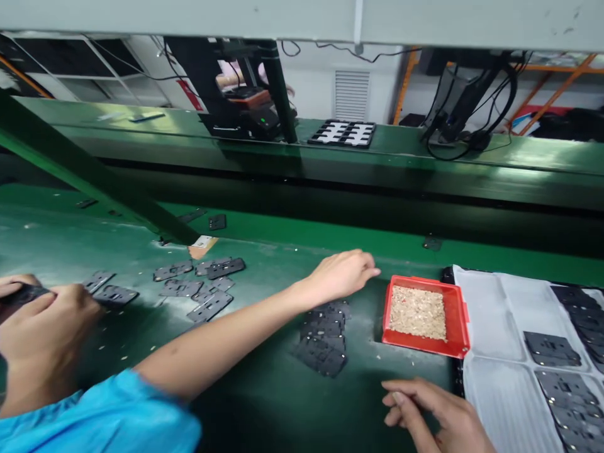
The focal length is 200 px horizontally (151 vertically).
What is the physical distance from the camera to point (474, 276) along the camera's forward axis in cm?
32.8

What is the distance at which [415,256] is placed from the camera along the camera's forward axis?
41.2 centimetres

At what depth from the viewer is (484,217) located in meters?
0.470

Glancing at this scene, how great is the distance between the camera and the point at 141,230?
0.619 metres

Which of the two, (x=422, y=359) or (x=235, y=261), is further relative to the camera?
(x=235, y=261)

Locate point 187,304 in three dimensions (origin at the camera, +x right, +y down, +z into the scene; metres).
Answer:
(-0.209, 0.197, 0.428)

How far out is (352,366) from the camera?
291 millimetres

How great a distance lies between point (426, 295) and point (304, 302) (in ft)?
0.856

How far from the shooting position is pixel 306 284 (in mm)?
270

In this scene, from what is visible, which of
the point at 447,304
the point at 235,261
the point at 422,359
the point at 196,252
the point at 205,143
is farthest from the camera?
the point at 205,143

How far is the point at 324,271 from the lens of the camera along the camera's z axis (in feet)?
0.914

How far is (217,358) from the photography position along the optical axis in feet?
0.767

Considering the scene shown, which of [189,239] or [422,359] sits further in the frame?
[189,239]

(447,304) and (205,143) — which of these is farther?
(205,143)

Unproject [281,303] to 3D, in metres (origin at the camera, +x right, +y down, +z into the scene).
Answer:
(-0.023, 0.130, 0.259)

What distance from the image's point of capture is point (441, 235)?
44.7 centimetres

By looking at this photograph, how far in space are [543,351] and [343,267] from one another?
1.255 feet

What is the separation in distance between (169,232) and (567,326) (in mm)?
841

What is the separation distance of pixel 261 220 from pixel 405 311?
0.450 meters

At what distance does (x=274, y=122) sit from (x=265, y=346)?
104.4 centimetres

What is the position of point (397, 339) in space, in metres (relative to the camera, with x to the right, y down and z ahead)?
(0.160, 0.250, 0.294)

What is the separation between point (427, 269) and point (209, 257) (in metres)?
0.496

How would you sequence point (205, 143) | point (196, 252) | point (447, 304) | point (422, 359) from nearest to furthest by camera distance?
point (422, 359) → point (447, 304) → point (196, 252) → point (205, 143)
